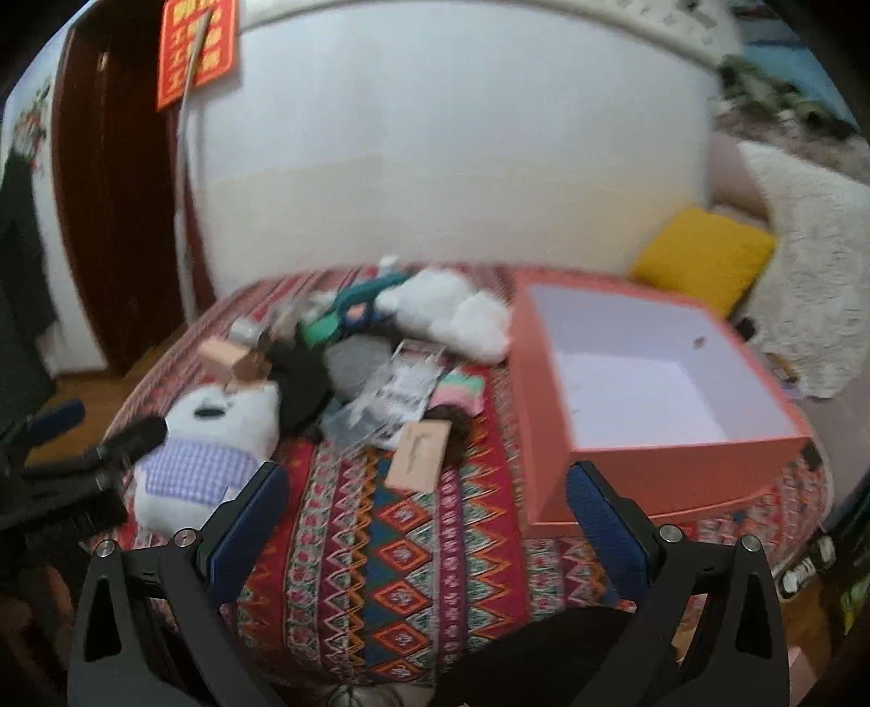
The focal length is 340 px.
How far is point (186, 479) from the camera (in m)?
0.223
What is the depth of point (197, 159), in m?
0.705
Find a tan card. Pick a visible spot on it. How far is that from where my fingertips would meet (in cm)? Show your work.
Where the fingertips would meet: at (431, 459), depth ≈ 12.9 cm
Tan card: at (415, 470), depth ≈ 33.0 cm
Forward = object depth - fingertip depth = 33.0 - 12.9 = 20.1 cm
Right of the fingertips ≈ -1.5 cm
Down from the fingertips ≈ 6.8 cm
Distance = sqrt(forward^2 + right^2 + down^2) = sqrt(20.1^2 + (-1.5)^2 + 6.8^2) = 21.3 cm
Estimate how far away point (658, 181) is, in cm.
72.8
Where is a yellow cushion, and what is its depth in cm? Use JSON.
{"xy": [705, 256], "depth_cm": 63.9}
